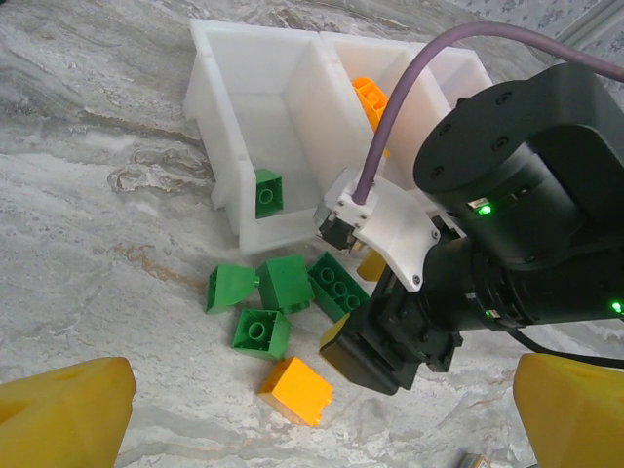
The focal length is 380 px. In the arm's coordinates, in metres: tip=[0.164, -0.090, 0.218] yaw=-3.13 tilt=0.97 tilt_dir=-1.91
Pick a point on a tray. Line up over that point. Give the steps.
Tray: at (219, 127)
Spot straight below the gripper: (186, 401)
Gap right in the image ≈ -0.013 m, after correcting for the viewing angle (in raw pixels, the point is right of the landing spot)
Gap up in the image ≈ 0.183 m
Image right, in the arm's axes = (cos(yaw), sin(yaw)) = (cos(-3.13), sin(-3.13)) = (-1.000, -0.012)
Image up, in the arm's axes = (-sin(yaw), cos(yaw)) = (0.012, -1.000)
Move = gap right × image right + gap up × image up = -0.013 × (-1.000, -0.012) + 0.183 × (0.012, -1.000) = (0.015, -0.183) m
Goal = tip + move = (0.164, -0.090) + (0.015, -0.183) = (0.179, -0.273) m
Distance to move = √(0.015² + (-0.183)²) = 0.184 m
Already lined up (within 0.02 m)? 0.184 ≥ 0.02, so no
